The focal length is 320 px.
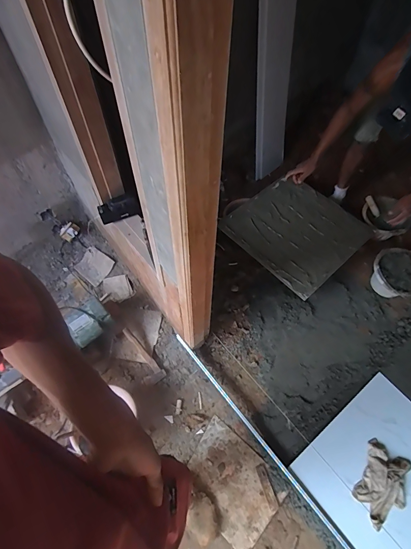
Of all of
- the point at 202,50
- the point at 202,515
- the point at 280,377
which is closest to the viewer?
the point at 202,50

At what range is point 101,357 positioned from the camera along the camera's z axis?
4.607ft

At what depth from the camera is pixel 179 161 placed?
21.37 inches

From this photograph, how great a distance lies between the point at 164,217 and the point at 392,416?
121.0 cm

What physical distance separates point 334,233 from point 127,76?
132.8cm

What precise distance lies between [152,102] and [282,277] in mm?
1111

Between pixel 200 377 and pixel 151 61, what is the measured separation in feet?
4.078

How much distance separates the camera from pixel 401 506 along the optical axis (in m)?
1.148

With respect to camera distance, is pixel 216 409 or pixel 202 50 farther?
pixel 216 409

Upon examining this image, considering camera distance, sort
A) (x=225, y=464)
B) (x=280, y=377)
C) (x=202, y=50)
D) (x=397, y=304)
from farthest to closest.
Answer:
(x=397, y=304)
(x=280, y=377)
(x=225, y=464)
(x=202, y=50)

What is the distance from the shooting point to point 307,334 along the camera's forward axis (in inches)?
59.87

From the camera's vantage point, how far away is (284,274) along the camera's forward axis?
1481 millimetres

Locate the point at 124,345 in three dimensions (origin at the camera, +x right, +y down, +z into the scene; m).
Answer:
(-0.364, 0.320, 1.438)

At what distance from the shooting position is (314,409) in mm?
1342

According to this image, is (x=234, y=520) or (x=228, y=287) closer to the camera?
(x=234, y=520)

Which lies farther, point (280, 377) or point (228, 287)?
point (228, 287)

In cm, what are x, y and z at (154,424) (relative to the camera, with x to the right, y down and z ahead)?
(-20.9, 62.1, 131.8)

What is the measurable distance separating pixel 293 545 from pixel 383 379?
71.6cm

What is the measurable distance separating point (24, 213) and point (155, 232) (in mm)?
842

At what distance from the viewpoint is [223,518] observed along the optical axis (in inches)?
46.15

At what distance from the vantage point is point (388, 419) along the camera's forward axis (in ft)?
4.173

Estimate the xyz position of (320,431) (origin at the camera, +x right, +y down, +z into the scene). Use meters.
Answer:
(0.462, 0.631, 1.286)

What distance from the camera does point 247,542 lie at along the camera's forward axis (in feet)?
3.737
